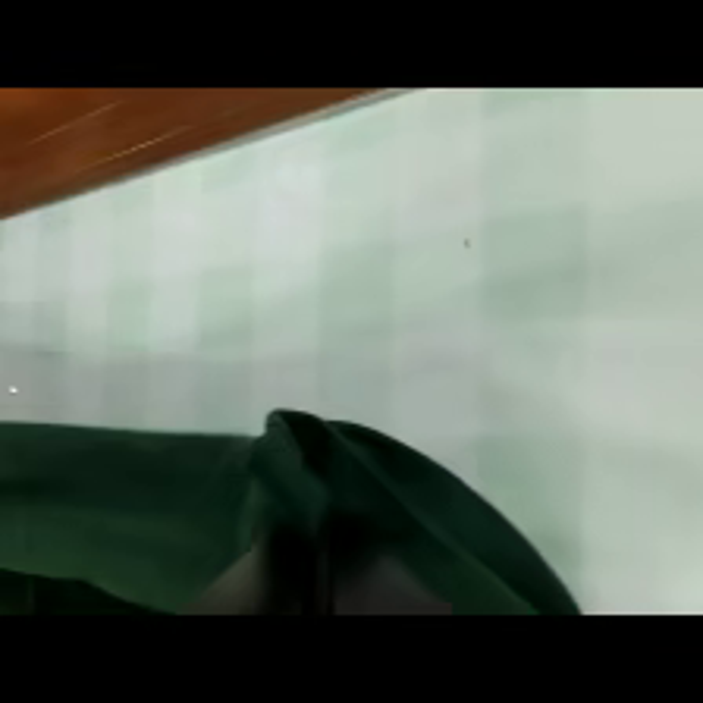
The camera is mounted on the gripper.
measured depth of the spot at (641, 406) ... 240 mm
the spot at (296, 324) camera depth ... 337 mm
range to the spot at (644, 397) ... 240 mm
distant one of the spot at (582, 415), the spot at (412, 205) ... the spot at (412, 205)
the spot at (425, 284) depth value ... 294 mm
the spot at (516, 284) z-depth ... 270 mm
